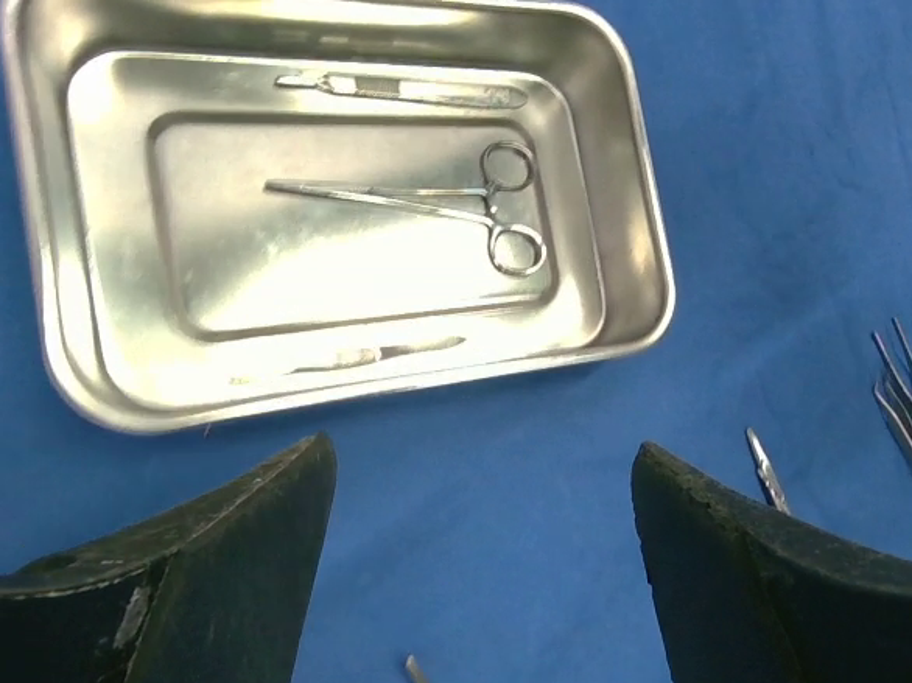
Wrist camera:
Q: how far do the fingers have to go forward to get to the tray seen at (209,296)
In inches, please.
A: 4
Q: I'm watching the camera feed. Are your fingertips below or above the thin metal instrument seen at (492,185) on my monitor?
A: below
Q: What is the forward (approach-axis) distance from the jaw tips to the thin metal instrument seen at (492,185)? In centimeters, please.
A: 18
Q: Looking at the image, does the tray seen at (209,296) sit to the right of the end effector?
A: no
